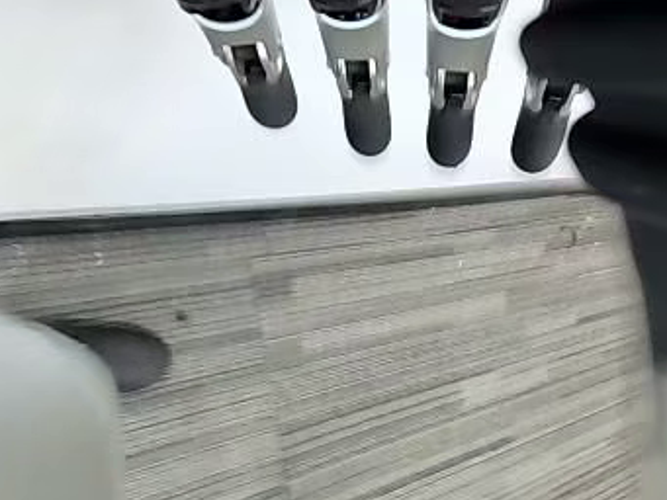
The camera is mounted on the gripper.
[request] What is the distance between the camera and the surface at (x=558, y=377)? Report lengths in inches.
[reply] Approximately 33.6 inches.
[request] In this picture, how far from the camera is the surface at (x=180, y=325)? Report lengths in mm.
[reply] Approximately 599 millimetres.
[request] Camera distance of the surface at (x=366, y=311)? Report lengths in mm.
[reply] Approximately 701 millimetres.
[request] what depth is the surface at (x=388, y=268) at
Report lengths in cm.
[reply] Approximately 72.0 centimetres.
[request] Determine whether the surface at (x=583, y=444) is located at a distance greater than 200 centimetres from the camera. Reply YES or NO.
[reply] NO.
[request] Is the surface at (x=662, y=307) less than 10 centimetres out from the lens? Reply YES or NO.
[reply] YES.
